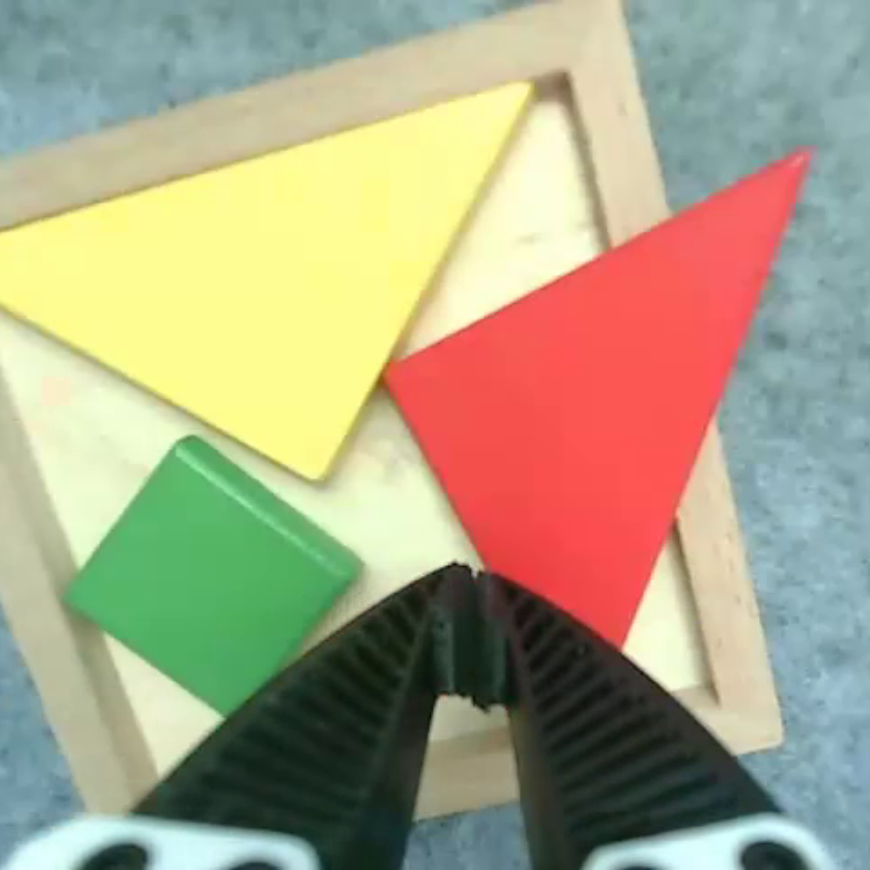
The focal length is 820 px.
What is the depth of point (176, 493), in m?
0.128
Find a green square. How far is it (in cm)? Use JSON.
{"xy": [211, 573], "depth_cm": 13.1}
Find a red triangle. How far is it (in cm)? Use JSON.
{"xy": [586, 425], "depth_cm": 12.4}
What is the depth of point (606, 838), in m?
0.078
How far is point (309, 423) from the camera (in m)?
0.125
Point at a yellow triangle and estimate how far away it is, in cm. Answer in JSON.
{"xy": [241, 274], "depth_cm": 12.2}
